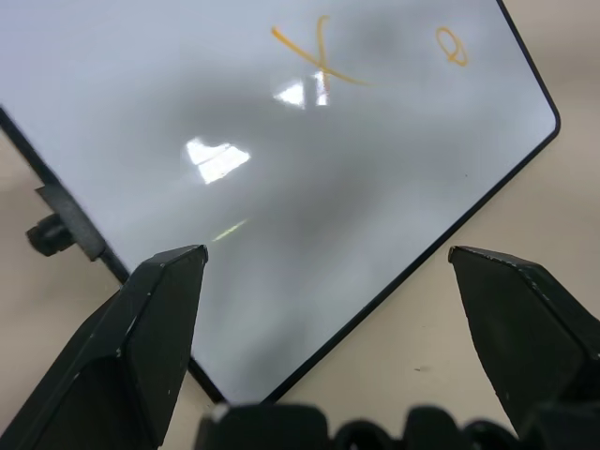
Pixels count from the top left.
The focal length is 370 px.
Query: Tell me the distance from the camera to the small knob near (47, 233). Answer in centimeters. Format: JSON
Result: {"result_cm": 12.8}
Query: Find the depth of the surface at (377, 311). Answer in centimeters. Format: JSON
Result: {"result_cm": 19.9}
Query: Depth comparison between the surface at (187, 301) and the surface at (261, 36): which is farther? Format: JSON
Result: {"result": "surface at (261, 36)"}
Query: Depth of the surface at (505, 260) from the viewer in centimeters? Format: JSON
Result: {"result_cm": 8.3}
